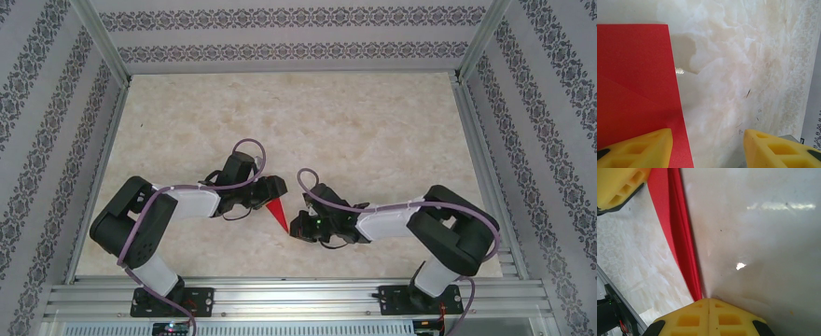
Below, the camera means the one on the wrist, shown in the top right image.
**Measure how far the red paper plane at (632, 77) sits above or below the gripper's centerline in the wrist view. I need it in millimetres.**
up: 44 mm

**Relative to the hand, does the red paper plane at (632, 77) fall on the left or right?**
left

